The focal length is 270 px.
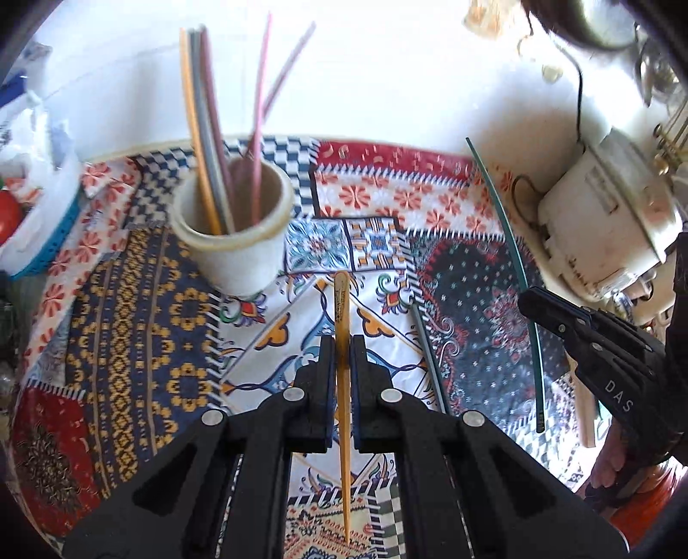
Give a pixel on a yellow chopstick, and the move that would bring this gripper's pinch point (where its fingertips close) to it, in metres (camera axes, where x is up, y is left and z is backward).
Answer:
(342, 300), offset (0.023, 0.001, 0.002)

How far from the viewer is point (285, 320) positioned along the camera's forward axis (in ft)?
0.750

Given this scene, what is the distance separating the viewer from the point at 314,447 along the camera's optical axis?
0.067 m

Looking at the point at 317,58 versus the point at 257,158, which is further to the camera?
the point at 317,58

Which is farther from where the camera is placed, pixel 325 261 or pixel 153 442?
pixel 325 261

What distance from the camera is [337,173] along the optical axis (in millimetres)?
331

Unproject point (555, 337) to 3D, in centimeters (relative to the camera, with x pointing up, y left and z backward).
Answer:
(-9.1, -31.9, -29.7)

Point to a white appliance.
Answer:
(602,223)

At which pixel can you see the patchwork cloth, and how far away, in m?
[129,326], 0.186 m

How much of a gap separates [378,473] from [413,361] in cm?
11.2

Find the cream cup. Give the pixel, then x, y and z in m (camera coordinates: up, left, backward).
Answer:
[234,253], at (0.015, 0.070, -0.160)

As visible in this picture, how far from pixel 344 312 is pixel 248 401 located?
0.131m

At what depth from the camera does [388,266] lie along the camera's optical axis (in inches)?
10.98

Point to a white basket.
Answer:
(39,214)

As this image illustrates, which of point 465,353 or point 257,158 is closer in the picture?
point 257,158

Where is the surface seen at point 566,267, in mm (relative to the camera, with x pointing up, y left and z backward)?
(16, -376, -330)

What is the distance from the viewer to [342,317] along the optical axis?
4.96 inches

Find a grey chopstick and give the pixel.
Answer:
[424, 344]

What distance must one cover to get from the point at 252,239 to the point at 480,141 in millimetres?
363

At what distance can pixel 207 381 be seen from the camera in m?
0.188

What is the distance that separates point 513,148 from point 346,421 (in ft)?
1.489

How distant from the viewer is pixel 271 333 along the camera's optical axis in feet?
0.723

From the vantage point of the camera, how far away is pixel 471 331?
0.878 ft
